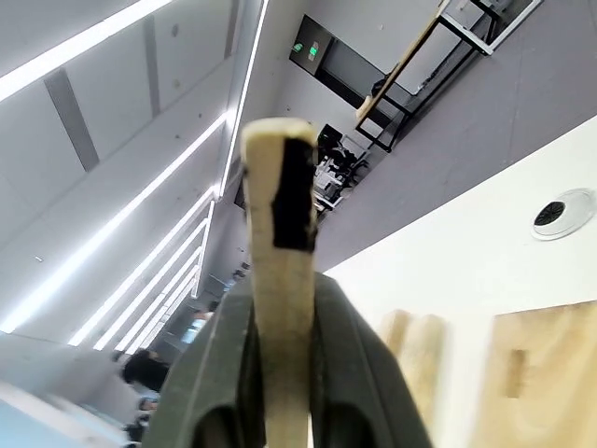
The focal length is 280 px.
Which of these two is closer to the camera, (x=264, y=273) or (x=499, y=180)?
(x=264, y=273)

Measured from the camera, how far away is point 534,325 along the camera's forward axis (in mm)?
235

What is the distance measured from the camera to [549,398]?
193mm

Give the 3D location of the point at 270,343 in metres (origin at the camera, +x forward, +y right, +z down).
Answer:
(0.067, -0.006, 0.024)

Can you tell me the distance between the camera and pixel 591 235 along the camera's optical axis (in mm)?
247

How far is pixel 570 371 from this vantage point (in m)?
0.191

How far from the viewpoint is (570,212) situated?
276 mm

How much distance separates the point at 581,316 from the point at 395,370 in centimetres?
23.7

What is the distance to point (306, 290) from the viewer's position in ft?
0.205

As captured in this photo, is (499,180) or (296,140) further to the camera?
(499,180)

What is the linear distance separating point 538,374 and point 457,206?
1.042 feet

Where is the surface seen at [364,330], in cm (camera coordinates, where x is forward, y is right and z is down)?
(6.7, 1.6, 2.1)

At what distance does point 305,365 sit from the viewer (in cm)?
6.9

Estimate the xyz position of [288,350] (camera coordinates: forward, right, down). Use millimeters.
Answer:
(68, -2, 26)

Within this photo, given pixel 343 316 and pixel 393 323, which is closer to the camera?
pixel 343 316

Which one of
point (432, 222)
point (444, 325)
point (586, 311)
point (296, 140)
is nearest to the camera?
point (296, 140)

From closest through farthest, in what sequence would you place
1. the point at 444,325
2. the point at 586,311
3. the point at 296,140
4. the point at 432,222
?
the point at 296,140 → the point at 586,311 → the point at 444,325 → the point at 432,222

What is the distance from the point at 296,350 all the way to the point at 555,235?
33.0 cm

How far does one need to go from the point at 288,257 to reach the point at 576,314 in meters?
0.262

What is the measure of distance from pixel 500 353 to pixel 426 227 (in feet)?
1.011

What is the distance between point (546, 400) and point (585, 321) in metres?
0.063

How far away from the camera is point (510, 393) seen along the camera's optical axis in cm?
22.1

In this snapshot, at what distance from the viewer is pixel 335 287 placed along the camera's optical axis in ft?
0.258
